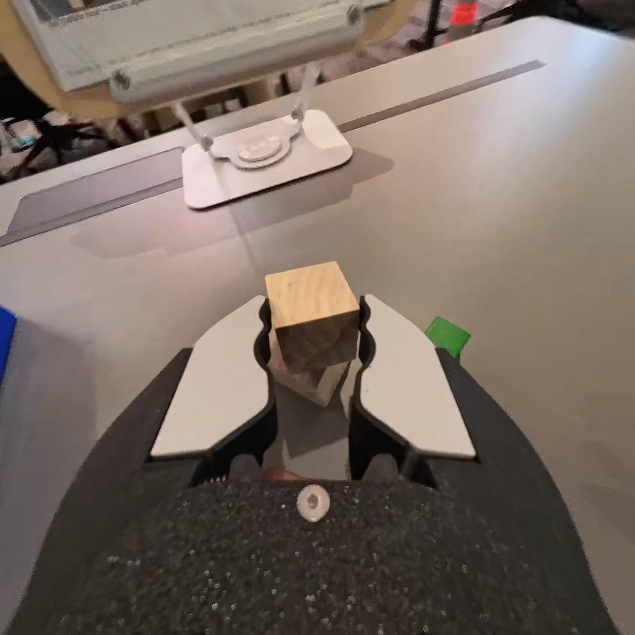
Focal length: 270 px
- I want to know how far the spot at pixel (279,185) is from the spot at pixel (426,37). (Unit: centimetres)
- Approx. 291.3 cm.
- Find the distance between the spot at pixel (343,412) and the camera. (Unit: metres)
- Approx. 0.189 m.
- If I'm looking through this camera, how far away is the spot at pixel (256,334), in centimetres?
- Approx. 9.8 cm.
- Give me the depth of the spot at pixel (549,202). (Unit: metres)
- Approx. 0.262 m.
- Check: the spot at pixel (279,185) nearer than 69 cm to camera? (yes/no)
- Yes.
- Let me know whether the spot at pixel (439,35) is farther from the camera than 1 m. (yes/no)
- Yes.
